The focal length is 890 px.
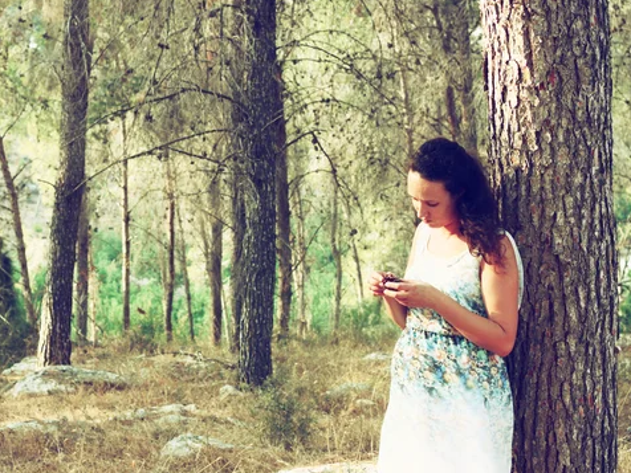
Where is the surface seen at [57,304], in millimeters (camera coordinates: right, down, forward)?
(-3137, 822, 10833)

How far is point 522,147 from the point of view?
322 centimetres

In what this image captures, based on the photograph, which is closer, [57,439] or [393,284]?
[393,284]

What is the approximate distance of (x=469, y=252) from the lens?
3.02 meters

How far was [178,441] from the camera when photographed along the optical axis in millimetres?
6338

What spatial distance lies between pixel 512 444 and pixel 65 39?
8623mm

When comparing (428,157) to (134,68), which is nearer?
(428,157)

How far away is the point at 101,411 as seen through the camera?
8227 millimetres

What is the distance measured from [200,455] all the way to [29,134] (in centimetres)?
1945

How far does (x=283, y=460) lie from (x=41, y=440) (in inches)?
76.4

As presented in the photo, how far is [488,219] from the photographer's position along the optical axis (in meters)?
3.04

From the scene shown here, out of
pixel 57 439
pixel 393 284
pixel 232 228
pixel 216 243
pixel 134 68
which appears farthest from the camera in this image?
pixel 216 243

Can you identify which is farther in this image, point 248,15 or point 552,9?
point 248,15

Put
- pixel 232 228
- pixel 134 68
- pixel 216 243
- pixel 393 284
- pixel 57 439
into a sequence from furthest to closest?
pixel 216 243, pixel 232 228, pixel 134 68, pixel 57 439, pixel 393 284

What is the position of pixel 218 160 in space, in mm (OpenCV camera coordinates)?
(-950, -737, 8659)

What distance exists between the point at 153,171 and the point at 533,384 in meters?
13.9

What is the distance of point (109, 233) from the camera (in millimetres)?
38927

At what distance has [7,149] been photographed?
25404mm

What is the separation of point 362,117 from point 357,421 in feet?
29.5

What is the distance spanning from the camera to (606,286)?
3.25 metres

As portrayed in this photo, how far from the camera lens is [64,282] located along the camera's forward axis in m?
10.8

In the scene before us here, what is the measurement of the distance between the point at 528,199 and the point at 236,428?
14.7ft

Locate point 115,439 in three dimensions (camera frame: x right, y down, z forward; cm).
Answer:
(-150, 153, 671)
